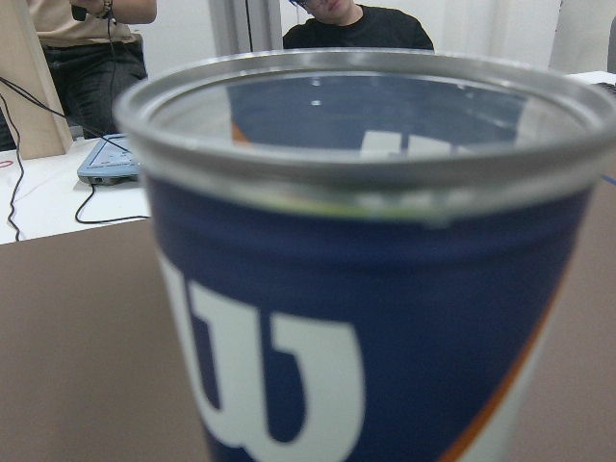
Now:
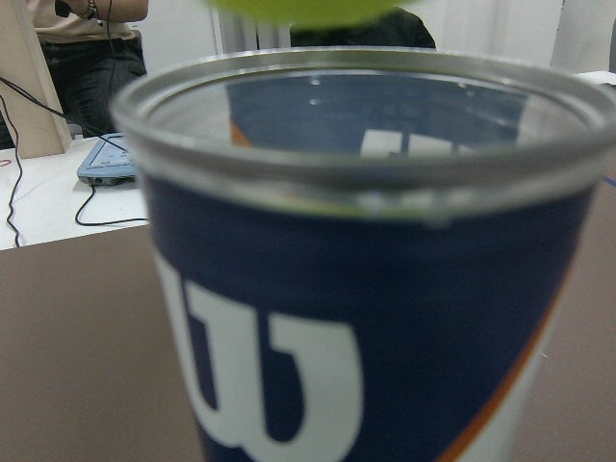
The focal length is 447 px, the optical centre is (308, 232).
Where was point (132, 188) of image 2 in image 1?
[132, 187]
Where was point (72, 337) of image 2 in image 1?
[70, 326]
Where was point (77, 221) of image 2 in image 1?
[77, 219]
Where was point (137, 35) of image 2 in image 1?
[137, 38]
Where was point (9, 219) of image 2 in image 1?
[10, 218]
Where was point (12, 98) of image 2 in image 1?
[14, 99]
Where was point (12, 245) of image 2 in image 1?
[13, 241]
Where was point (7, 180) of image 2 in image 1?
[8, 180]
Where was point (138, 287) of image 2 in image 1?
[135, 279]
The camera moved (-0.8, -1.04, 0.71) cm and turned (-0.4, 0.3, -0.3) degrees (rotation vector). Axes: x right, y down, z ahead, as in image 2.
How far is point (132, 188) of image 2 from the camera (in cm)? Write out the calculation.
Same point in image 1: (132, 187)
Lens distortion: small
Corrected for the turn = (132, 187) rotated by (0.4, -0.3, 0.3) degrees = (129, 183)
Parallax in y = 183 - 188 = -5 px, too small to triangulate
Depth ~ 83.2 cm
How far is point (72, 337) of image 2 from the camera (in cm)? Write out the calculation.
Same point in image 1: (70, 326)
Lens distortion: small
Corrected for the turn = (70, 326) rotated by (0.4, -0.3, 0.3) degrees = (67, 322)
Parallax in y = 322 - 337 = -15 px
Pixels from centre = 322 - 232 = 90 px
Depth = (focal length * move down - pixels from centre * move ahead) / parallax = (447 * (-1.04) - 90 * 0.71) / (-15) = (-464.88 - 63.9) / (-15) = -528.78 / (-15) = 35.3 cm
